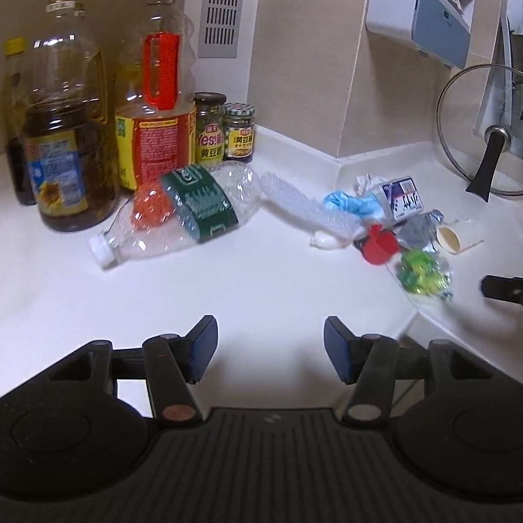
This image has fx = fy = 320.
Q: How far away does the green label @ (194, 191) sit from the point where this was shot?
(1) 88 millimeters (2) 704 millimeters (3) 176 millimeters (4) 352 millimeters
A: 4
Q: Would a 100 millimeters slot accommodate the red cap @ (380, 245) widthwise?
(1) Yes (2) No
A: 1
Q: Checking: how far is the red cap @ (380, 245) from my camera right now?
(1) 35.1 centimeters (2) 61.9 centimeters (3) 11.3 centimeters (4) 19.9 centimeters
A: 1
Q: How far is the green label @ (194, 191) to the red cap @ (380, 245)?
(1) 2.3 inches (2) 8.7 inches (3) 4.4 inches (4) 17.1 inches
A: 2
